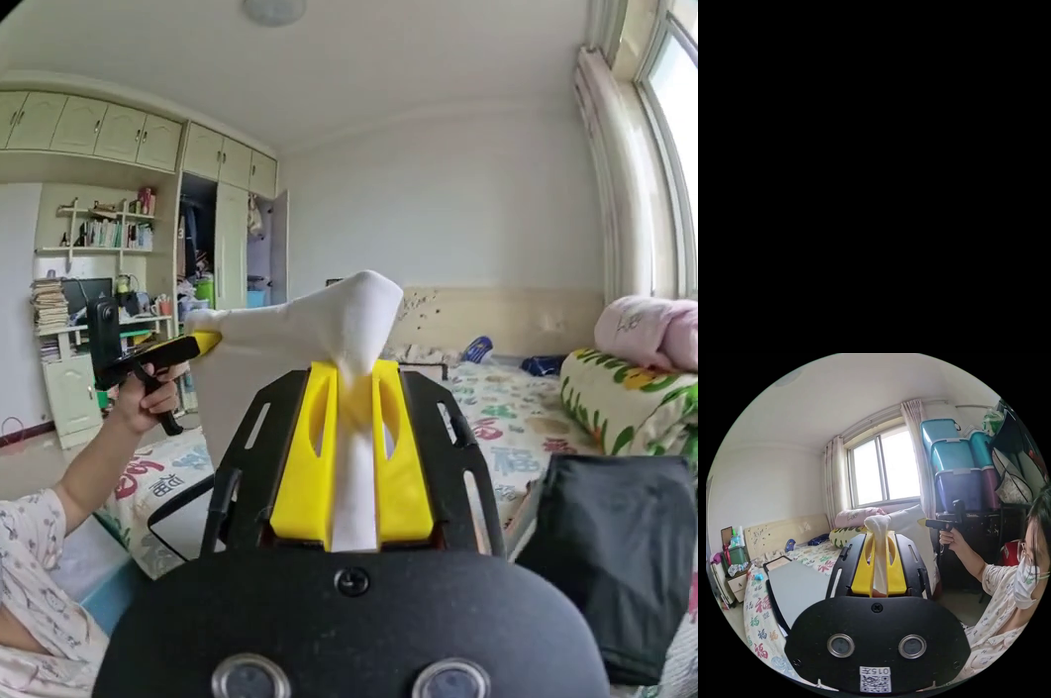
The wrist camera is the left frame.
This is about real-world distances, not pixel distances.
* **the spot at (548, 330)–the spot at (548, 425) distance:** 5 feet.
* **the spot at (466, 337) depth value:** 8 feet.
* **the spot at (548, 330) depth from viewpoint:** 7 feet.
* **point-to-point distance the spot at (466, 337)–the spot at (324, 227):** 7 feet.
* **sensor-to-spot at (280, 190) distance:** 11 feet.
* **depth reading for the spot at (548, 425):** 3 feet.
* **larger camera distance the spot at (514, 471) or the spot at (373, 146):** The spot at (373, 146).
